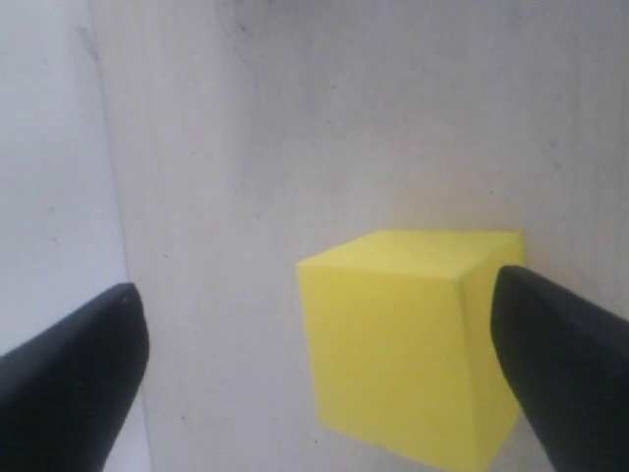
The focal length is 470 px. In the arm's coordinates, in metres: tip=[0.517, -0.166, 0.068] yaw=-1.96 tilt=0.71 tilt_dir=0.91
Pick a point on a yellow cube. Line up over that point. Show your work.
Yellow cube: pixel (409, 383)
Where the gripper would land: (377, 291)
Error right in the picture ≈ 0.013 m
Error up in the picture ≈ -0.026 m
Picture right, in the arm's axes = (cos(yaw), sin(yaw)) = (cos(-1.96), sin(-1.96)) = (-0.379, -0.925)
Picture up, in the arm's axes = (-sin(yaw), cos(yaw)) = (0.925, -0.379)
Move = error right × picture right + error up × picture up = 0.013 × (-0.379, -0.925) + (-0.026) × (0.925, -0.379) = (-0.029, -0.002) m
Goal = tip + move = (0.517, -0.166) + (-0.029, -0.002) = (0.488, -0.168) m
Distance to move = √((-0.029)² + (-0.002)²) = 0.029 m
Lined up before moving (within 0.02 m)? 0.029 ≥ 0.02, so no
